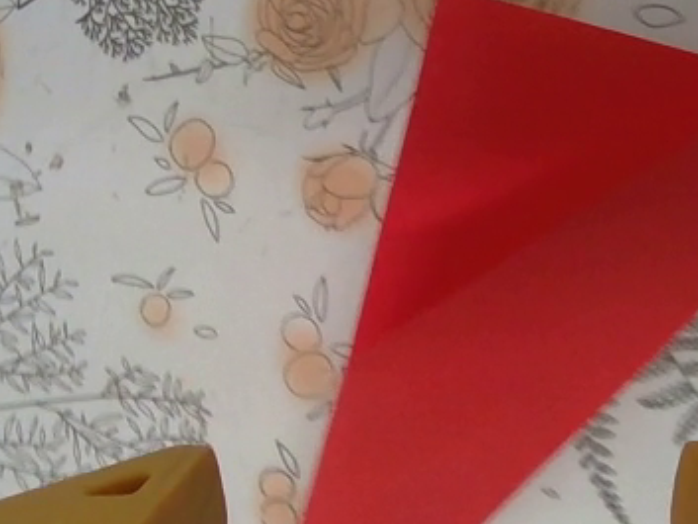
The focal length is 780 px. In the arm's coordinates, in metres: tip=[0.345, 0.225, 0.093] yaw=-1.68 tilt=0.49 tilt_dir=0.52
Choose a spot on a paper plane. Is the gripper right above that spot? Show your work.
Paper plane: pixel (562, 283)
Spot straight below the gripper: (552, 342)
Gap right in the picture ≈ 0.002 m
Gap up in the picture ≈ 0.012 m
Picture right, in the arm's axes = (cos(yaw), sin(yaw)) = (cos(-1.68), sin(-1.68)) = (-0.109, -0.994)
Picture up, in the arm's axes = (-sin(yaw), cos(yaw)) = (0.994, -0.109)
Move = gap right * picture right + gap up * picture up = 0.002 * (-0.109, -0.994) + 0.012 * (0.994, -0.109) = (0.012, -0.003) m
New position = tip + move = (0.345, 0.225) + (0.012, -0.003) = (0.357, 0.222) m
Distance to move = sqrt(0.012^2 + (-0.003)^2) = 0.012 m
Lined up (within 0.02 m)? 0.012 < 0.02, so yes
